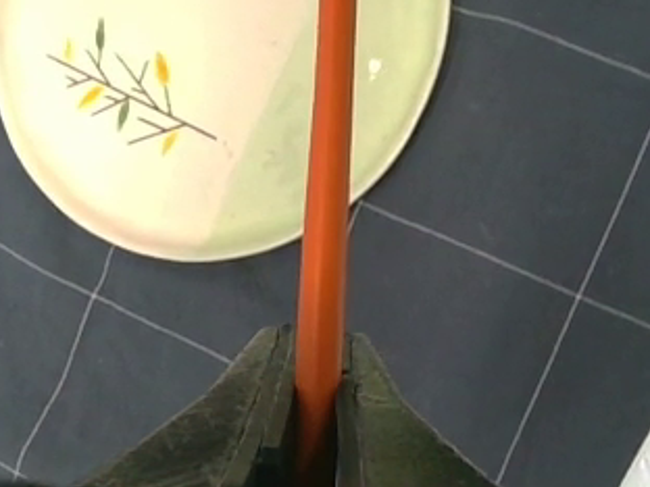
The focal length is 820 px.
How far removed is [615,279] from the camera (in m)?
0.312

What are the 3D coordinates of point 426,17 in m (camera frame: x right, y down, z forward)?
(0.041, -0.090, 0.327)

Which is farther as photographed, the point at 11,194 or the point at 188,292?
the point at 11,194

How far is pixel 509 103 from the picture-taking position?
323mm

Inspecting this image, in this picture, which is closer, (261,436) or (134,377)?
(261,436)

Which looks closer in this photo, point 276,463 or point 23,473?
point 276,463

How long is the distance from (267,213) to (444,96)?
87 millimetres

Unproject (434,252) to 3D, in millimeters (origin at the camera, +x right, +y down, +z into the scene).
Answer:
(44, 4, 330)

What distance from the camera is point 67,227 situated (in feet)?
1.222

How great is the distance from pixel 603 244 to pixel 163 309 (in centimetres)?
18.6

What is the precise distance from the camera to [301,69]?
13.44 inches

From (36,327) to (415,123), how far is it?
0.195 metres

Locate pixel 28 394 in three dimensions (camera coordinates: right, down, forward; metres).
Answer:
(-0.135, 0.069, 0.373)

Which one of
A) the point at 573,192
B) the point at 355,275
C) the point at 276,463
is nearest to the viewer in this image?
the point at 276,463

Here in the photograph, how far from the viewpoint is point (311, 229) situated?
0.115m

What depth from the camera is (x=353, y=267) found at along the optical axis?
0.338m

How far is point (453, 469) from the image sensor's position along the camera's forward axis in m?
0.082

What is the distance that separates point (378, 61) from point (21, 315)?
0.650ft

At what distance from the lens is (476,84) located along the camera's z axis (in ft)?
1.069

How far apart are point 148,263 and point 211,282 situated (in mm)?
31

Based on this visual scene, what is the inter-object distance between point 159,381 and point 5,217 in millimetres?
108

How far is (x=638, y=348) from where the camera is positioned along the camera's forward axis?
0.309 metres

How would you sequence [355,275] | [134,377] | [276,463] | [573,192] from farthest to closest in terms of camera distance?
[134,377] → [355,275] → [573,192] → [276,463]
